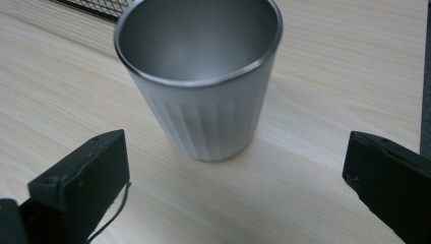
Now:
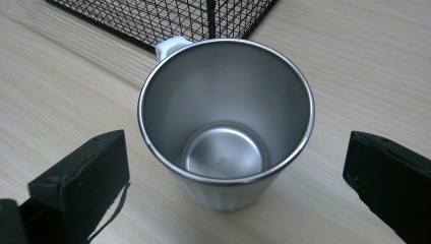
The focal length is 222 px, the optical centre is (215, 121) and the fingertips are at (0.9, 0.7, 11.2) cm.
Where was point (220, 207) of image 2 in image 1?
[207, 158]
